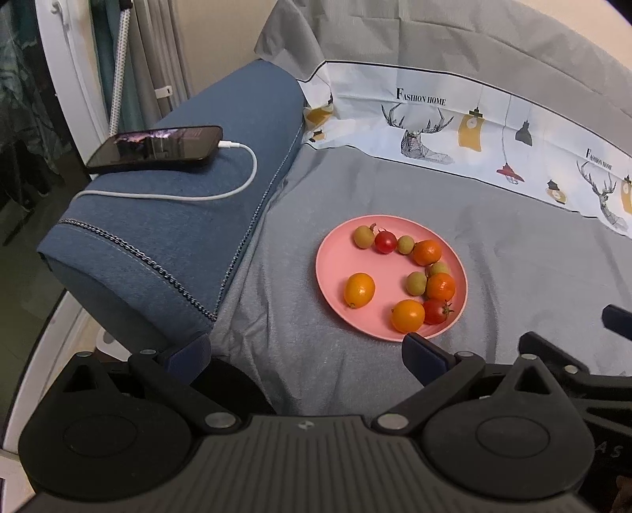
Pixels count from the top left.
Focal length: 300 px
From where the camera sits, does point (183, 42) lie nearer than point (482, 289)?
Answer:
No.
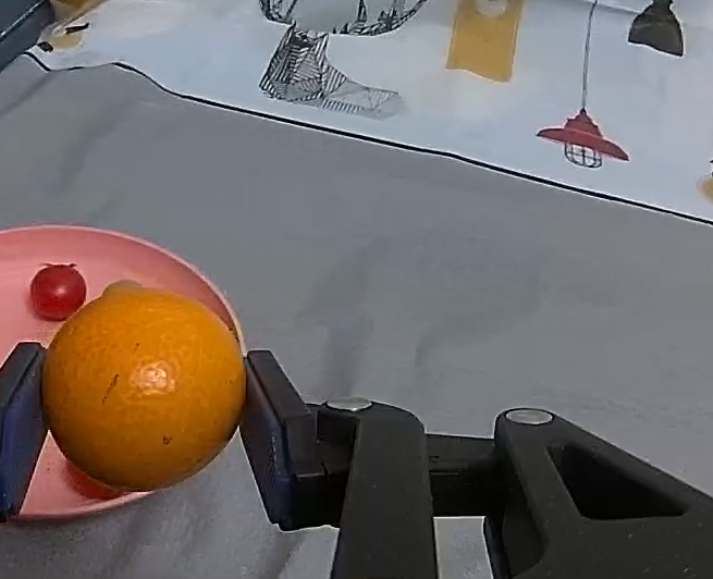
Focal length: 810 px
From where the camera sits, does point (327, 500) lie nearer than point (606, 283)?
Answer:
Yes.
